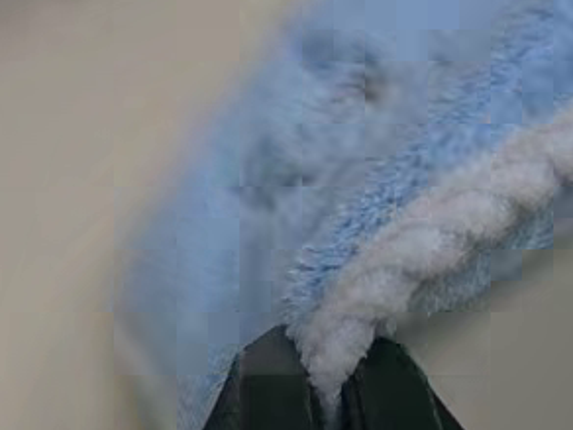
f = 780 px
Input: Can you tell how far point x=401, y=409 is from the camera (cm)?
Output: About 7.4 centimetres
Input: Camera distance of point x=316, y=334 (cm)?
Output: About 8.3 centimetres
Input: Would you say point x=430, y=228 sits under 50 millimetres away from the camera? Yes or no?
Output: No
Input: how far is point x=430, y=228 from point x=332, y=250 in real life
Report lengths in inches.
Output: About 0.5 inches
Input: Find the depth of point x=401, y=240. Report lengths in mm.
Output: About 89 millimetres
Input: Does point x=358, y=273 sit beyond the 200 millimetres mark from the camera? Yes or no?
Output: No
